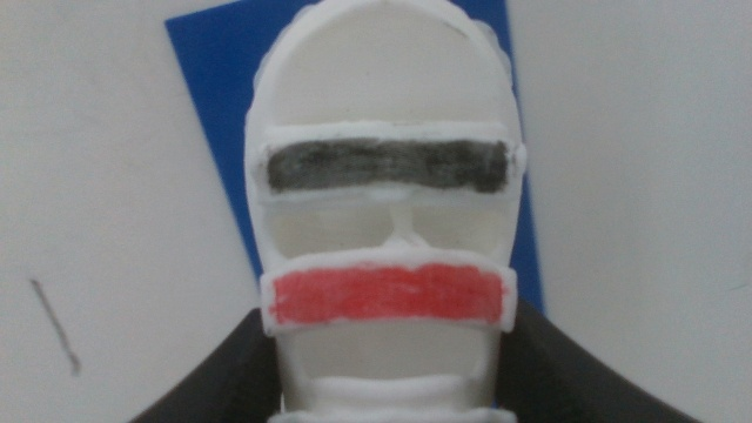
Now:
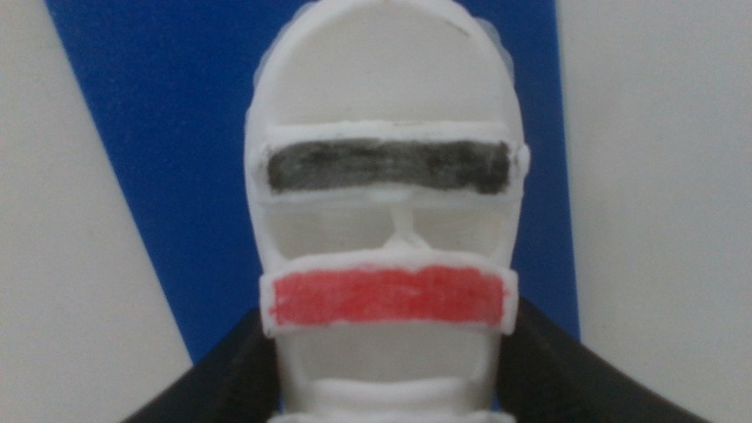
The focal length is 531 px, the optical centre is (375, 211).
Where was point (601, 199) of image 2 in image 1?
[557, 175]
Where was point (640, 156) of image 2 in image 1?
[583, 142]
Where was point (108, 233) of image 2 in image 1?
[210, 216]
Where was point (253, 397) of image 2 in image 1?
on the gripper
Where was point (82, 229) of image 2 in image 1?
[192, 214]
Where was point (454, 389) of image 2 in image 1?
moved
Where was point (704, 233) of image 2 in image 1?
[639, 197]
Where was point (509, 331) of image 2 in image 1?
on the gripper
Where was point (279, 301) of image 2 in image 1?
moved
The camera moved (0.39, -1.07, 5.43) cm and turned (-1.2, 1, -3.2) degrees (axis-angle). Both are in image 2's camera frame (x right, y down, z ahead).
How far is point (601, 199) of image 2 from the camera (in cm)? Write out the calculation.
In image 1: (557, 175)
Lens distortion: small
Corrected for the turn = (557, 175) rotated by (1.2, -1, 3.2) degrees = (549, 174)
Shift in x = 549 - 601 = -52 px
Pixels from centre = 549 - 375 = 174 px
Depth = (focal length * move right - pixels from centre * move ahead) / shift = (531 * 0.39 - 174 * 5.43) / (-52) = (207.09 - 944.82) / (-52) = -737.73 / (-52) = 14.2 cm
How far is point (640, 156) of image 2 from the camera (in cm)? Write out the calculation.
In image 1: (583, 142)
Lens distortion: small
Corrected for the turn = (583, 142) rotated by (1.2, -1, 3.2) degrees = (577, 143)
Shift in x = 577 - 640 = -63 px
Pixels from centre = 577 - 375 = 202 px
Depth = (focal length * move right - pixels from centre * move ahead) / shift = (531 * 0.39 - 202 * 5.43) / (-63) = (207.09 - 1096.86) / (-63) = -889.77 / (-63) = 14.1 cm
